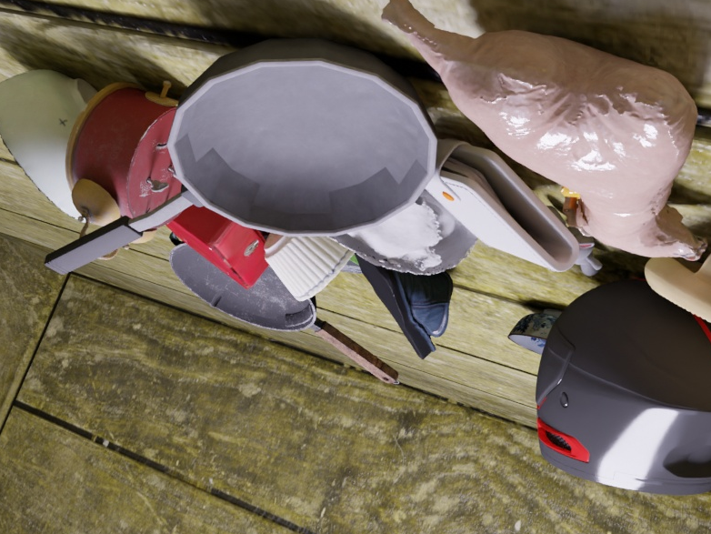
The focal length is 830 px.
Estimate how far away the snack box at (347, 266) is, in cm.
103.9
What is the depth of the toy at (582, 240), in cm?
67.7
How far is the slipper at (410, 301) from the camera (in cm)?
99.1
